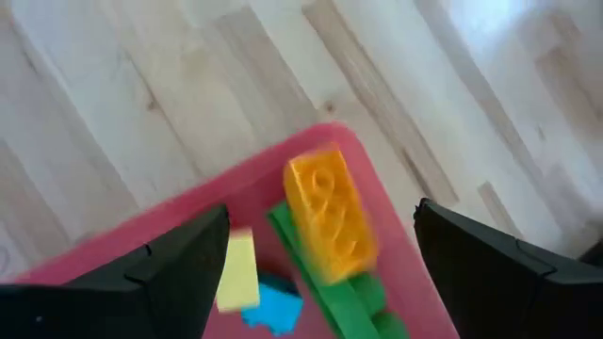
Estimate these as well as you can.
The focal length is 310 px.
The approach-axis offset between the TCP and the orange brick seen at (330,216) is 5.1 cm.
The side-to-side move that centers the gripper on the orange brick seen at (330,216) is 0.6 cm right.
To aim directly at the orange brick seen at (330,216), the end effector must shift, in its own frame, down.
